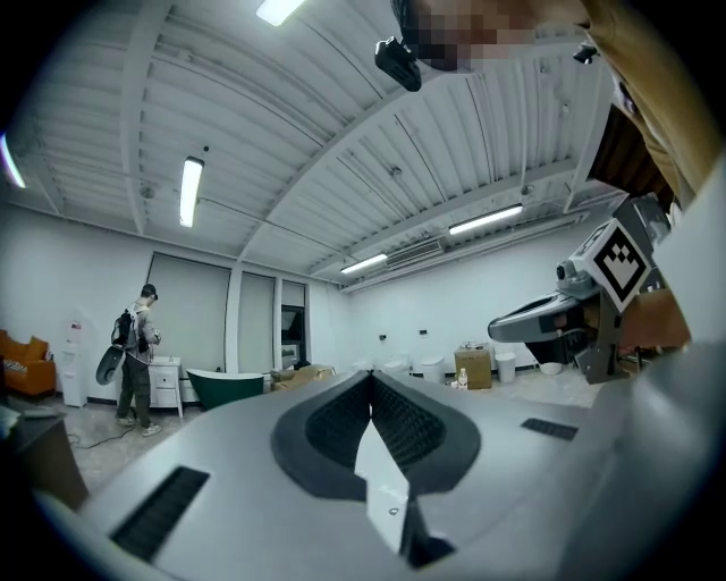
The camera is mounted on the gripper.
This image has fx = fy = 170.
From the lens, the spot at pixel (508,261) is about 2908 mm away.
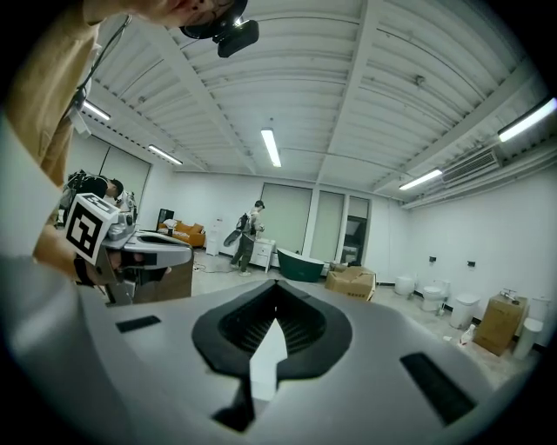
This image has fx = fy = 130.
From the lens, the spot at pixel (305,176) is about 3666 mm away.
